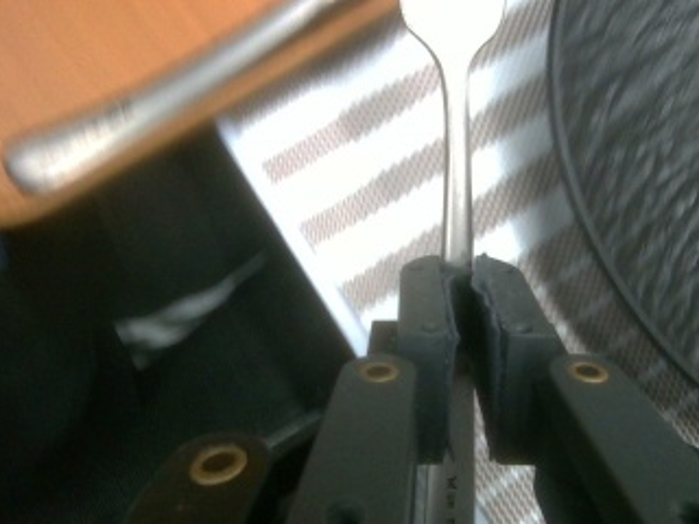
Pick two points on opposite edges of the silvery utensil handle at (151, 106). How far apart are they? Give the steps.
Physical size: about 8.9 cm
Edges: (13, 178), (295, 33)
Size in pixels = sqrt((295 - 13)^2 + (178 - 33)^2) = 317 px
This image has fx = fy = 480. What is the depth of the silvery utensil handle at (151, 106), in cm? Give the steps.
Distance from the camera = focal length * physical size / size in pixels = 480 * 8.9 / 317 = 13.5 cm
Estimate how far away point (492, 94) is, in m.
0.149
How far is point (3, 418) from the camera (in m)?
0.221
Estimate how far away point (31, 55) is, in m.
0.142
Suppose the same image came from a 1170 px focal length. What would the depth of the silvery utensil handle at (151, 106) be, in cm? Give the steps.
Distance from the camera = focal length * physical size / size in pixels = 1170 * 8.9 / 317 = 32.8 cm
